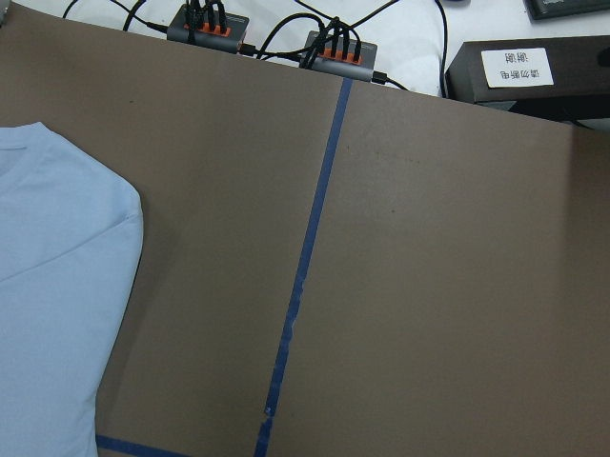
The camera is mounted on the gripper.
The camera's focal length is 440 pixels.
Estimate the distance that separates the surface at column 387, row 90 and the surface at column 97, row 135. (Unit: cm)
=> Around 30.7 cm, point to point.
What distance is the surface at column 134, row 170 from the camera at? (Unit: cm)
=> 44.8 cm from the camera.
Tell me the distance from the camera to the surface at column 5, row 136. (Unit: cm)
=> It's 45.0 cm away.
Find the distance between the surface at column 329, row 98 and the camera. (Unit: cm)
=> Estimated at 47.0 cm.
Please compute the straight-line distance between the surface at column 6, row 22 and the surface at column 5, row 136. (Unit: cm)
=> Straight line: 13.3 cm.
